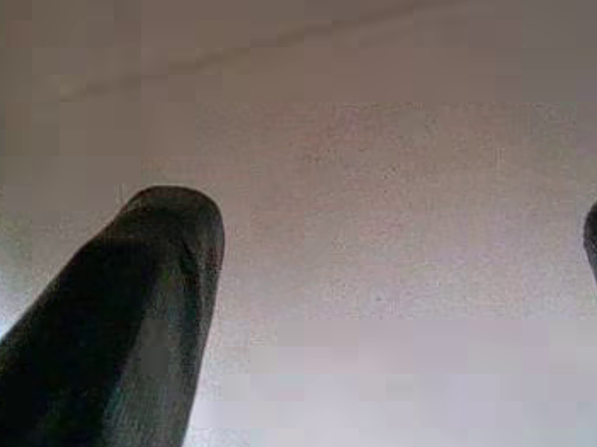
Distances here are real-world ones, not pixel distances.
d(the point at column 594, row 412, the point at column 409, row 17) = 30.1 centimetres
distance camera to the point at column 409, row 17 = 49.4 centimetres
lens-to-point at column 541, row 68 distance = 46.1 centimetres
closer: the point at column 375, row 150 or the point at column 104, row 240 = the point at column 104, row 240
